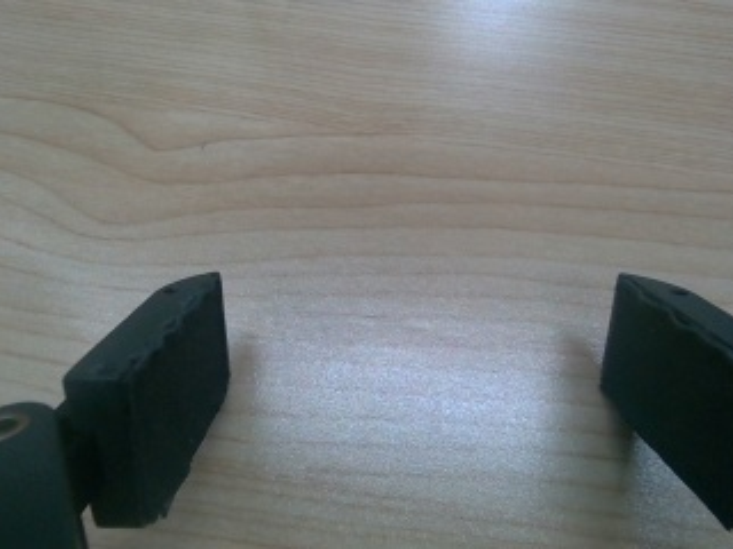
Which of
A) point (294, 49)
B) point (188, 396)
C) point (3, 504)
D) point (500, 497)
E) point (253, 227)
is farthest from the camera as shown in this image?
point (294, 49)

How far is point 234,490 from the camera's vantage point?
97 mm

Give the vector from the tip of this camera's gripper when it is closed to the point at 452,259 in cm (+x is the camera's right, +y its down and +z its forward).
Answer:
(1.1, -1.0, 1.0)

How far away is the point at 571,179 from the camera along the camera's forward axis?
0.437 feet

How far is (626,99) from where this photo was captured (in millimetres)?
146

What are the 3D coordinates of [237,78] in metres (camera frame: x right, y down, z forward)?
(-0.039, -0.059, 0.150)

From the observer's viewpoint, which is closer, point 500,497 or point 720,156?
point 500,497

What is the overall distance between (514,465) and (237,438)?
0.185 ft

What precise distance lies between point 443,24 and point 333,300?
4.09 inches

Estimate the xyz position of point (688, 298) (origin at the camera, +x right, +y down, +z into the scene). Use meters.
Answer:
(0.051, 0.004, 0.078)

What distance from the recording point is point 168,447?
7.0 cm

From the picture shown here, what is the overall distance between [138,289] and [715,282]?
138mm

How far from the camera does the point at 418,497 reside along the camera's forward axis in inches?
3.81

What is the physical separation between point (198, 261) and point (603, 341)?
0.097 metres

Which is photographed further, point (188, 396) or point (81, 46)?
point (81, 46)

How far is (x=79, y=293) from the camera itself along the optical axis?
117 millimetres

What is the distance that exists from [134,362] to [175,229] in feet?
0.223

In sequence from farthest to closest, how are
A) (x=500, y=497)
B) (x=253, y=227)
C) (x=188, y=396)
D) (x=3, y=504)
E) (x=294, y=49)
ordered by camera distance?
1. (x=294, y=49)
2. (x=253, y=227)
3. (x=500, y=497)
4. (x=188, y=396)
5. (x=3, y=504)

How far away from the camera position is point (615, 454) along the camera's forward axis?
0.330ft

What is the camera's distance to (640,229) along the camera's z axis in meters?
0.126

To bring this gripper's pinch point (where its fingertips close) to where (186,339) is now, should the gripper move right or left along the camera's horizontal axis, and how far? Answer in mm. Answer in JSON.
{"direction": "left", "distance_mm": 38}

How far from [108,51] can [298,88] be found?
6.3 centimetres

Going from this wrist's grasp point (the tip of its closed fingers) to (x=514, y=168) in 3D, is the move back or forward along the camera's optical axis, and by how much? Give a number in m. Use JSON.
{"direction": "forward", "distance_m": 0.022}

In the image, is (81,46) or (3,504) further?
(81,46)

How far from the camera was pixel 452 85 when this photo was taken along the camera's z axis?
14.9cm

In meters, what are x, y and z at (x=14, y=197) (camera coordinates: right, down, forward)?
(-0.091, -0.020, 0.129)

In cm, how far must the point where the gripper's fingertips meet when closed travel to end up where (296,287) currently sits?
2.8
